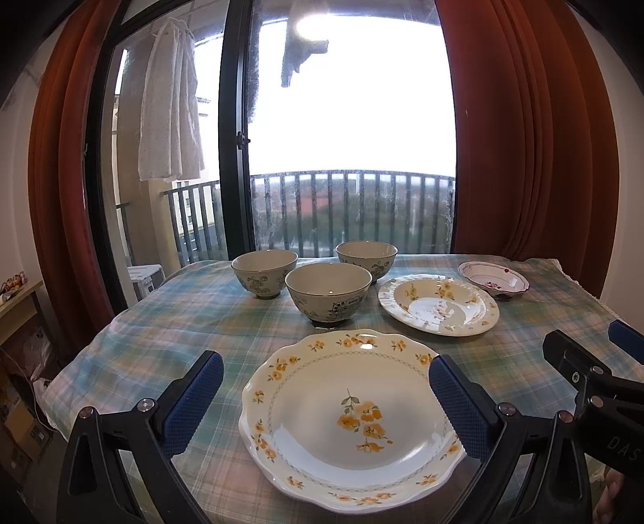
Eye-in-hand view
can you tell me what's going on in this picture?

a two-jawed gripper is reaching toward some floral plates and bowls set on a plaid-covered table, with a big glass door and a railing behind.

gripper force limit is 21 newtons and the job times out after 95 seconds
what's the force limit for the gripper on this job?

21 newtons

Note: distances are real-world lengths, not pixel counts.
What's the spatial distance between the spot at pixel 287,426 and the spot at pixel 514,300? Round it.

Around 48 centimetres

Of the spot at pixel 192,201 and the spot at pixel 514,300, which has the smaller depth?

The spot at pixel 514,300

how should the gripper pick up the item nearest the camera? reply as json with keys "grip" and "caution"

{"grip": "pinch the rim gently from one side and keep it level", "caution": "it looks breakable, so don't squeeze hard or knock it against anything"}

Straight-line distance, the balcony door at 238,141 to the spot at pixel 186,472? Round it.

Around 80 centimetres

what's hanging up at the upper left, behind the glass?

a white cloth

Need depth of the balcony door at 238,141 from the camera. Round it.

Around 65 centimetres

